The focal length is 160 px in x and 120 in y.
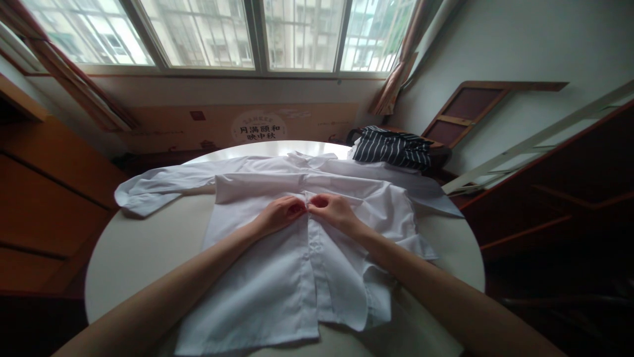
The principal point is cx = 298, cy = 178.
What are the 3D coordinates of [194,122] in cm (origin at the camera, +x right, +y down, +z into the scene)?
(-89.5, -63.7, 134.9)

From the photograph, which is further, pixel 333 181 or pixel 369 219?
pixel 333 181

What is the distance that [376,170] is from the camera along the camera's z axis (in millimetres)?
406

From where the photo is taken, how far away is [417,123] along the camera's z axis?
1.495 metres

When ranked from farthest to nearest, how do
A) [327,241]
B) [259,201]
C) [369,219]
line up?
[259,201], [369,219], [327,241]

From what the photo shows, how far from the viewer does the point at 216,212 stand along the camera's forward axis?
0.347 m

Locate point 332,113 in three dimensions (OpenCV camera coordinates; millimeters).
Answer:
(355, -895, 1622)

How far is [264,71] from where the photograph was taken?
4.132 ft

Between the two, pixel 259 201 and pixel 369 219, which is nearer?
pixel 369 219

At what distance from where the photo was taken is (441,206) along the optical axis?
1.201ft

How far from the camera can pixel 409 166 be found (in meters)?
0.386

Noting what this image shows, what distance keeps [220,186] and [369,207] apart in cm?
34.8

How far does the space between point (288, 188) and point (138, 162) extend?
183.6 centimetres

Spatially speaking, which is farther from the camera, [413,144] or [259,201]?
[413,144]

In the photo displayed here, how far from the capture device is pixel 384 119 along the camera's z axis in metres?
1.821

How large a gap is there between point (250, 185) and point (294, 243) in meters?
0.208

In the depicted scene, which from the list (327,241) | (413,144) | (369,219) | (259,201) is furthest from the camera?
(413,144)

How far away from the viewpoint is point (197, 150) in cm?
154.4

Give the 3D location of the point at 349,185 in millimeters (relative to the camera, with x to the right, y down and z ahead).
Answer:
(119, 22, 368)

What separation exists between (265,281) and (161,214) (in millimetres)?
296

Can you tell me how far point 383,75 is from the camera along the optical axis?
4.669 ft

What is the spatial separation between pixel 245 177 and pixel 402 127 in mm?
1888

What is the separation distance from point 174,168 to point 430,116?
1.935 metres
